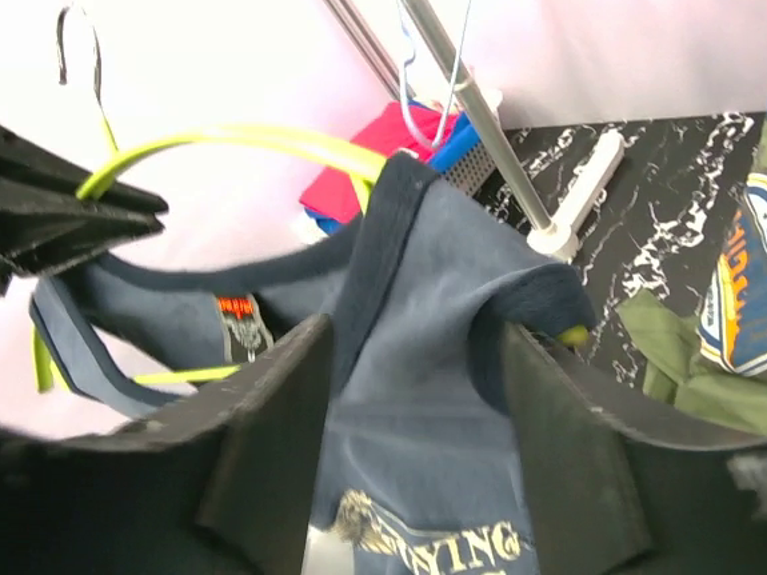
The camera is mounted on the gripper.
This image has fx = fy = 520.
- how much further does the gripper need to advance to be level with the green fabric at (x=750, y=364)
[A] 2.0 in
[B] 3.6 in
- B
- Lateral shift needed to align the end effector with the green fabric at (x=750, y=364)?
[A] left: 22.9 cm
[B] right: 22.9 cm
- B
